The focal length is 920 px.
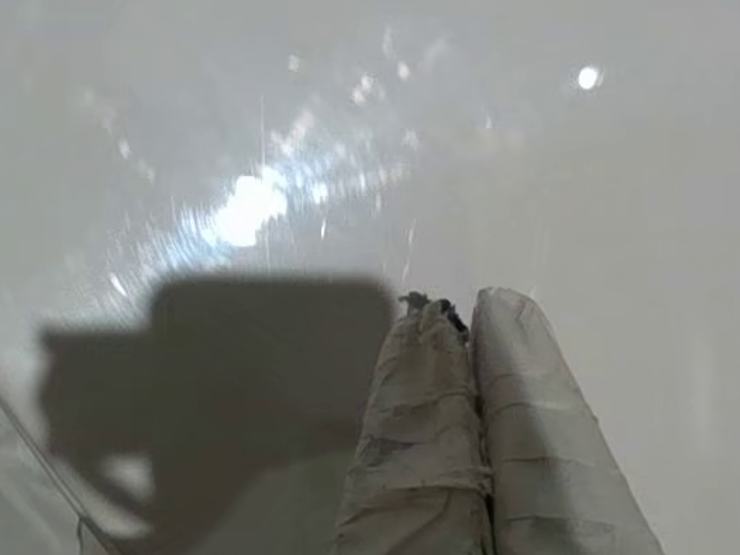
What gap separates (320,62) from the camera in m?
0.181

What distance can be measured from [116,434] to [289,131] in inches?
2.63

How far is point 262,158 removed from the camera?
178 millimetres

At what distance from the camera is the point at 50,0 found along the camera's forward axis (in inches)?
6.88

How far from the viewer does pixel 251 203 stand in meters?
0.178

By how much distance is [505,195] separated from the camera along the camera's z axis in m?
0.186

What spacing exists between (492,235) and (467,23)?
0.137 ft

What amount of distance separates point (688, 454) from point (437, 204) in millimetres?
75

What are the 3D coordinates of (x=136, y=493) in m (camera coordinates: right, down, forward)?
(-0.046, 0.042, 0.176)

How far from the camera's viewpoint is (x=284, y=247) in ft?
0.585

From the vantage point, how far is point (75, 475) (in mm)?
174

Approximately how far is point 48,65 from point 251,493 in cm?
8.9

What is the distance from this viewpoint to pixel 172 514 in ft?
0.582

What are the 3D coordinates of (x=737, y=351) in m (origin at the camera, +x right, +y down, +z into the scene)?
(0.078, 0.016, 0.194)

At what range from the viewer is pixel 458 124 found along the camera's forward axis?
0.185 m

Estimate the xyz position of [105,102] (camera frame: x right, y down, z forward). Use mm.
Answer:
(-49, -32, 175)

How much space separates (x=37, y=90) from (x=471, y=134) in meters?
0.083
